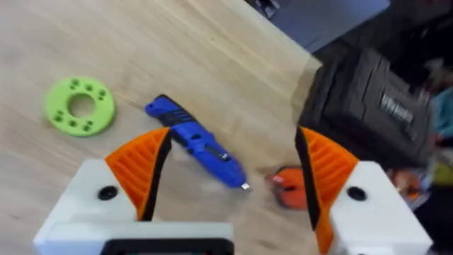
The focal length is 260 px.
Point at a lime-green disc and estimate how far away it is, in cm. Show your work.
Location: (83, 126)
Endpoints: (80, 76), (80, 135)
Span in pixels = 135 - 76 = 59 px
Real span ≈ 8.7 cm
Distance = focal length × real span / span in pixels = 260 × 8.7 / 59 = 38.3 cm
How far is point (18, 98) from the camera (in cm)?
36.4
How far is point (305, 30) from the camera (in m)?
1.465
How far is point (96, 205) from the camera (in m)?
0.110
